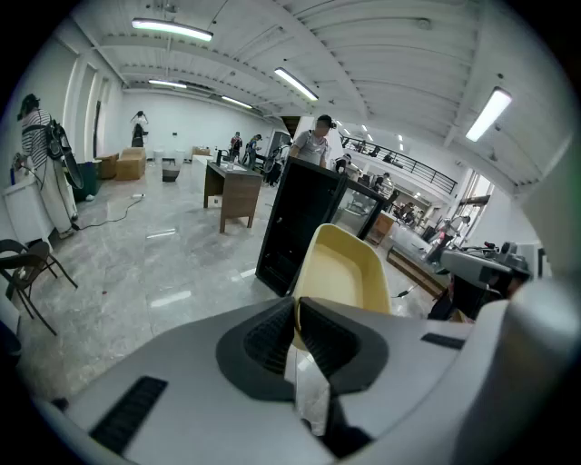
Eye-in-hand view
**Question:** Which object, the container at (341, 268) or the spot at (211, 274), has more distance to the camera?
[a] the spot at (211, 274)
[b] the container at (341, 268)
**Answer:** a

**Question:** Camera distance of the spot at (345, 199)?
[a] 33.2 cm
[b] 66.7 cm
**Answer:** b

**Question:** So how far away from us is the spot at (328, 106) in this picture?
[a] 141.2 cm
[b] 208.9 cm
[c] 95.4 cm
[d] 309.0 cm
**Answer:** d

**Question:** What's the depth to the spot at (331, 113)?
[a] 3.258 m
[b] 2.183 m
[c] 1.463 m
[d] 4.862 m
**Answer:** a

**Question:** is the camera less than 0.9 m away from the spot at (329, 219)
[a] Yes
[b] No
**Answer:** a

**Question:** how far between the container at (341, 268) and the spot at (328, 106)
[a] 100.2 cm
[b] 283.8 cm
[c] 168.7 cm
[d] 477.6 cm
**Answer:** d

